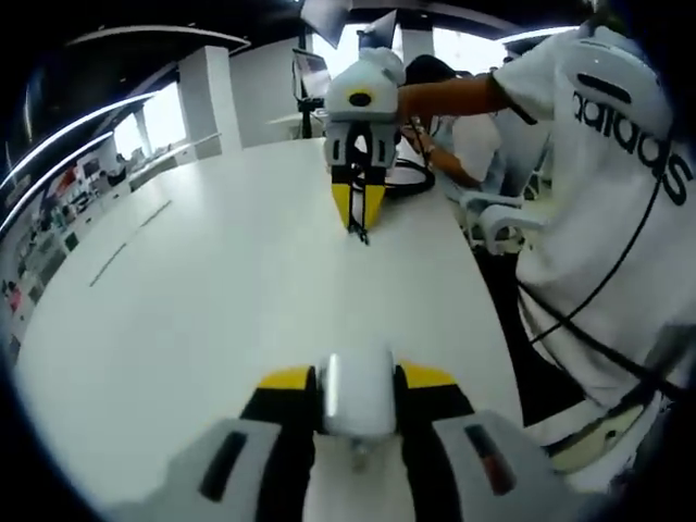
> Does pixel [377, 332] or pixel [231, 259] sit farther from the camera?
pixel [231, 259]
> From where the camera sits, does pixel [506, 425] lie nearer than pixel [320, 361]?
yes
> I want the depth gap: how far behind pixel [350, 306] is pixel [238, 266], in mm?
41 millimetres
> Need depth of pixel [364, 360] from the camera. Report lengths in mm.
99 millimetres
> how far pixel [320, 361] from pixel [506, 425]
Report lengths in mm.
114 millimetres
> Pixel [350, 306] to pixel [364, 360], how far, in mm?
71 millimetres
